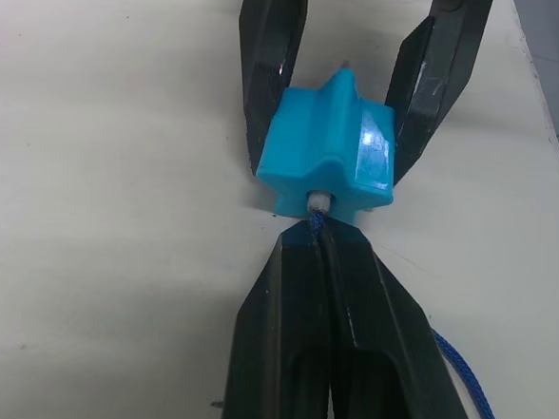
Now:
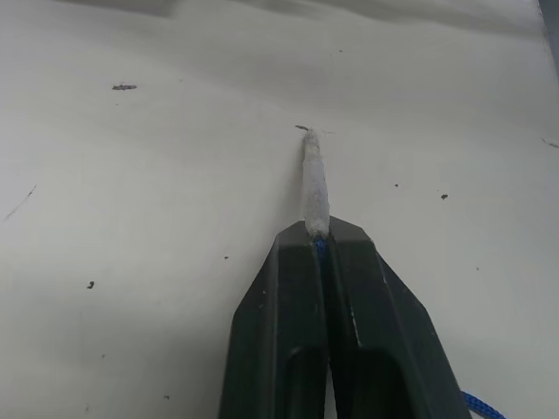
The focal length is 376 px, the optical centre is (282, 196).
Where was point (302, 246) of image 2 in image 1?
on the gripper
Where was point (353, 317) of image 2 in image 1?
on the gripper
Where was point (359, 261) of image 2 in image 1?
on the gripper
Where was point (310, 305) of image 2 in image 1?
on the gripper
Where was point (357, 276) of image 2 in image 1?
on the gripper
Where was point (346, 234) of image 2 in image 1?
on the gripper
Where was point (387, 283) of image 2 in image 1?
on the gripper
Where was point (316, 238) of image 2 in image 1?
on the gripper
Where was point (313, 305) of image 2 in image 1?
on the gripper
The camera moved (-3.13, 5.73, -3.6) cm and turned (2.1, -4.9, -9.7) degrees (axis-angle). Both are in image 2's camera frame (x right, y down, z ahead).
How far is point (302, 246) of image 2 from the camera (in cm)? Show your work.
Match in image 1: it moves with the camera, so can't triangulate
Estimated depth ≈ 7.4 cm
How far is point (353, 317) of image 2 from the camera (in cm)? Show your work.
Match in image 1: it moves with the camera, so can't triangulate
Estimated depth ≈ 6.0 cm
